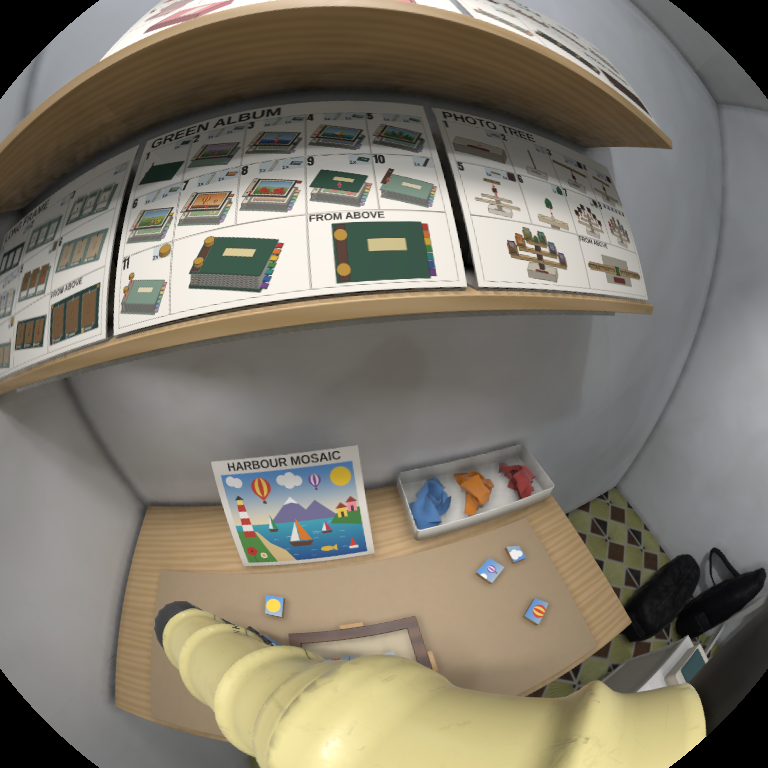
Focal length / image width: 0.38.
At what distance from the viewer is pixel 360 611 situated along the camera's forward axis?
0.480 metres

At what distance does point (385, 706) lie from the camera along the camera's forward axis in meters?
0.049

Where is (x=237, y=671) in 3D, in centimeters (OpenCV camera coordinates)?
(-7.4, 14.5, 7.9)

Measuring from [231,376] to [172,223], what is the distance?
0.342 metres

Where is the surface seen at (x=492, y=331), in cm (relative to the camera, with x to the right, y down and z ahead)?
(24.0, -11.6, 60.1)

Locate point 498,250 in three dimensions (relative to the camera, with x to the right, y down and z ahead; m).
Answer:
(0.138, -0.160, 0.302)

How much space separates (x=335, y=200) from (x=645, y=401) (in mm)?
1569

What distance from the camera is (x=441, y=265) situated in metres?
0.290

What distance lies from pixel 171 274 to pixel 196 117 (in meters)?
0.326

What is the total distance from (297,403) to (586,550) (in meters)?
0.833

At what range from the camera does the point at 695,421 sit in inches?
36.42

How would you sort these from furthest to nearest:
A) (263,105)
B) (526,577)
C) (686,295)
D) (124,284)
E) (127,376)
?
1. (686,295)
2. (526,577)
3. (127,376)
4. (263,105)
5. (124,284)

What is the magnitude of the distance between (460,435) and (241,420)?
55.6cm

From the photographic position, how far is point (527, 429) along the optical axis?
0.825 metres

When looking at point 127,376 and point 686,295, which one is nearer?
point 127,376

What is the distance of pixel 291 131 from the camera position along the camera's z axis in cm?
24.9

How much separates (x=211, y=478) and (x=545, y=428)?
102.9 centimetres

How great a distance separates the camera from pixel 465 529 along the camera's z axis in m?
0.661

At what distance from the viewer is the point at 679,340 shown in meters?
0.855

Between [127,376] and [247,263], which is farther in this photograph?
[127,376]

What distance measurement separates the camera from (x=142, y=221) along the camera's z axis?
0.724 ft

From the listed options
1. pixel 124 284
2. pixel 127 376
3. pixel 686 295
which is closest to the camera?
pixel 124 284
